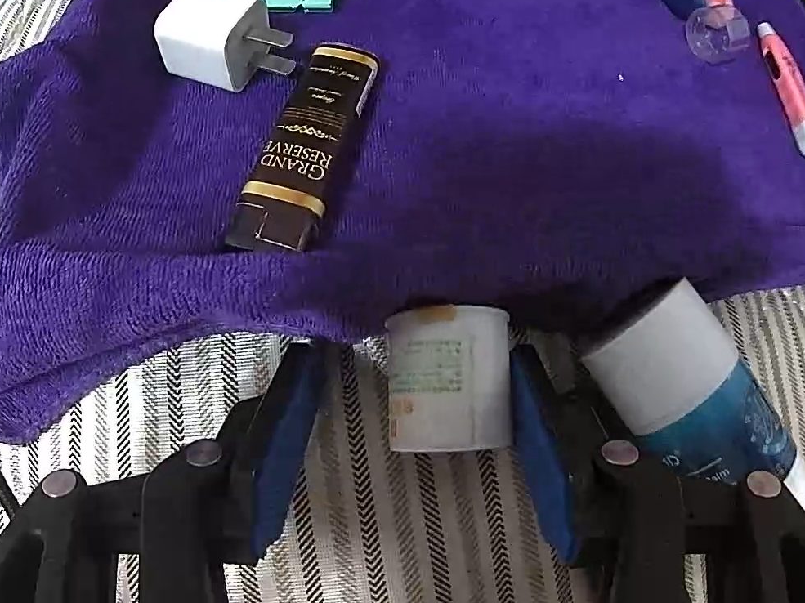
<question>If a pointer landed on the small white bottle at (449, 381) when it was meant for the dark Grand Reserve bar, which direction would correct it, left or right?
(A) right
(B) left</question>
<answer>(B) left</answer>
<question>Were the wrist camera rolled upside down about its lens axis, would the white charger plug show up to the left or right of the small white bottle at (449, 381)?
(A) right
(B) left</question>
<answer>(A) right</answer>
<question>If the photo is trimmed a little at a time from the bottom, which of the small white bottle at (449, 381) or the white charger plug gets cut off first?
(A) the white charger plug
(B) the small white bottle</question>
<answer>(B) the small white bottle</answer>
